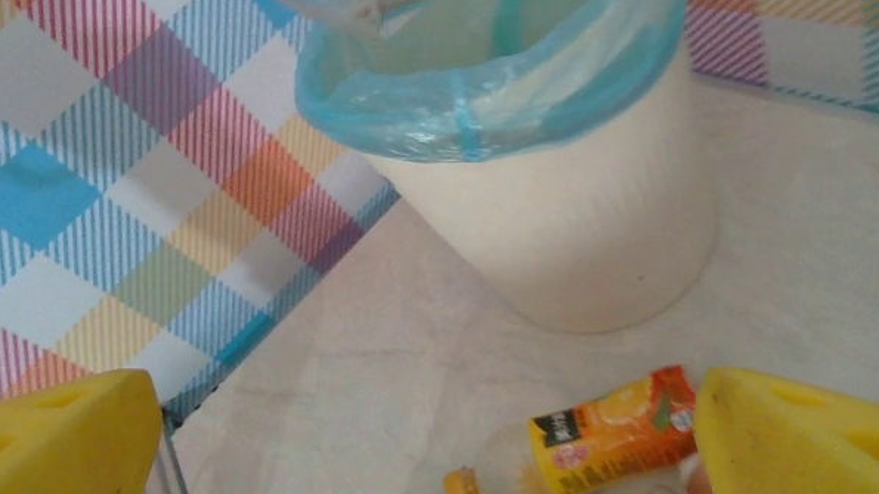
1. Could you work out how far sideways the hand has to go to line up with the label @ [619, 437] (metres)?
Right by 0.136 m
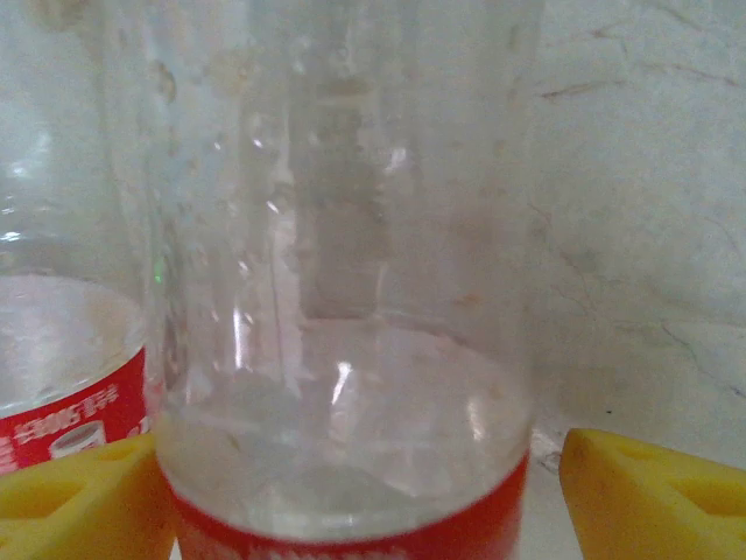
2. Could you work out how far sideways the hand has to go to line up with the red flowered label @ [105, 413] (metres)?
Left by 0.061 m
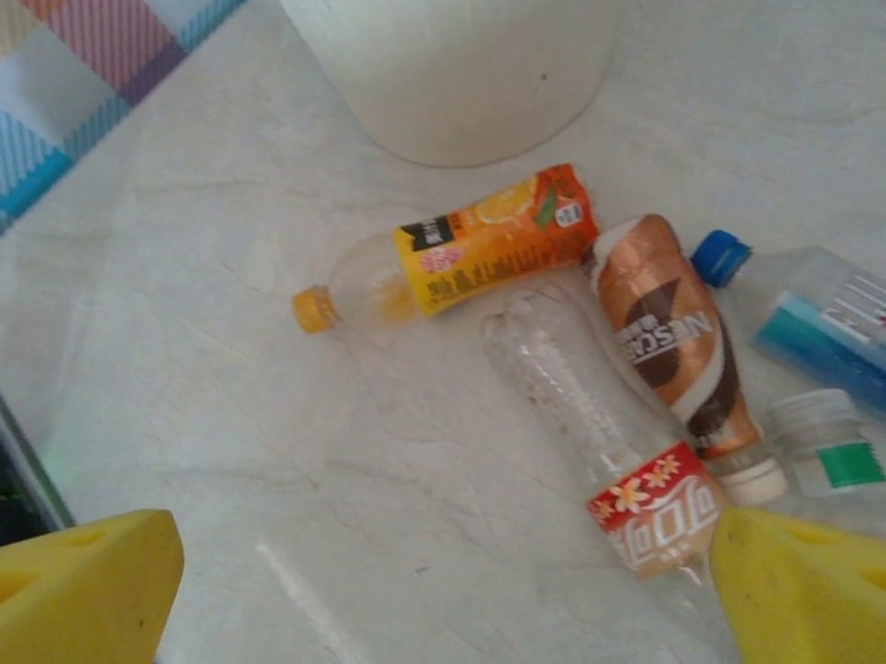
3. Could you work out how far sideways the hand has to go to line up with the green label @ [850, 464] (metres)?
Right by 0.194 m
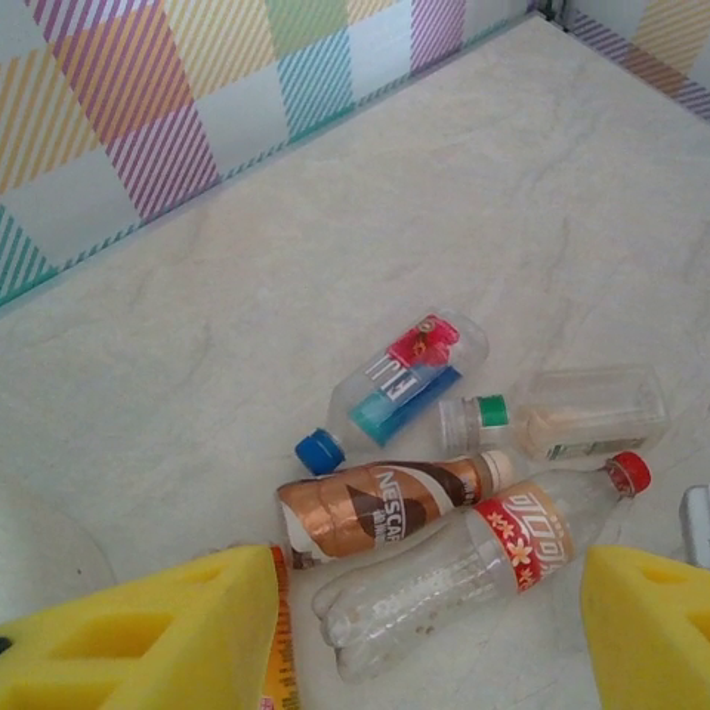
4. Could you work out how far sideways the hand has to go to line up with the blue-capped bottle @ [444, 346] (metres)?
Right by 0.014 m
